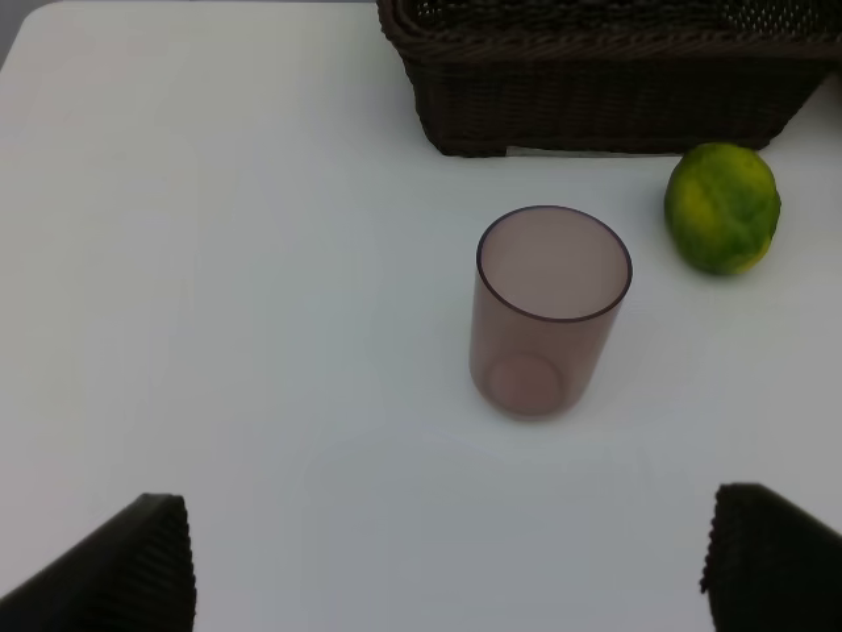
gripper aperture needed for the green fruit?
~63 mm.
camera to the green fruit distance pls
~430 mm.
What's the camera's distance to the dark brown basket?
~489 mm.
